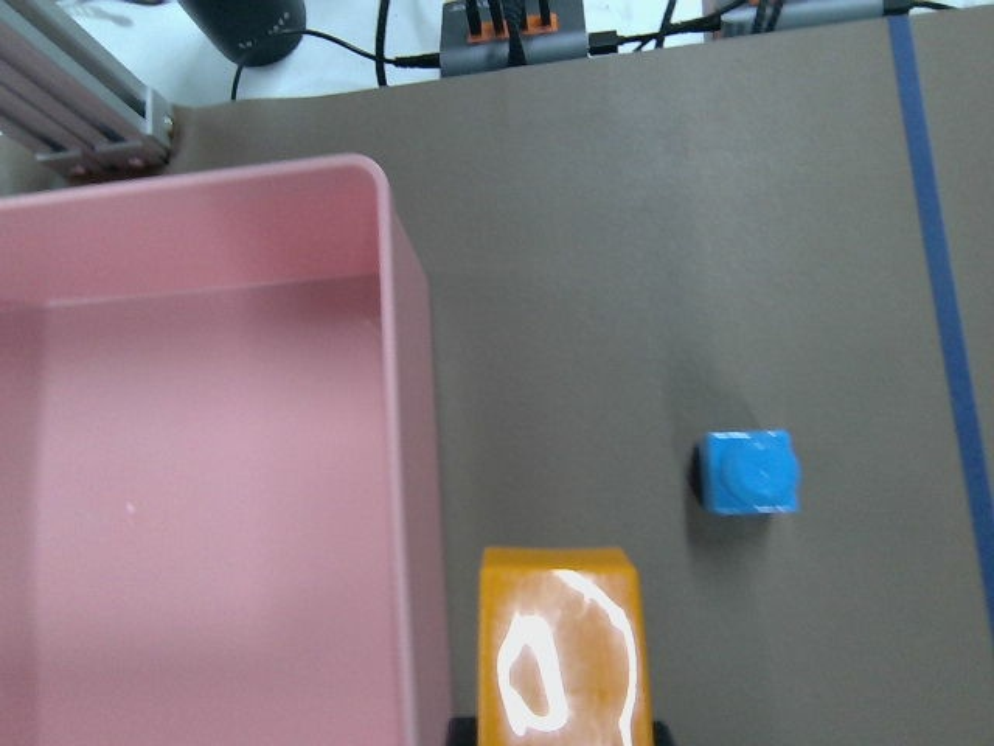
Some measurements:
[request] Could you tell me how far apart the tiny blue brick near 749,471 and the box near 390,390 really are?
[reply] That's roughly 13.5 centimetres.
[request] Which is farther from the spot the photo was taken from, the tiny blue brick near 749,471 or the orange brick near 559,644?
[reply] Looks like the tiny blue brick.
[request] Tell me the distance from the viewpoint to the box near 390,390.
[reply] Estimated at 24.2 centimetres.
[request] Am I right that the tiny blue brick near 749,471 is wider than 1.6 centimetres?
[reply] Yes.
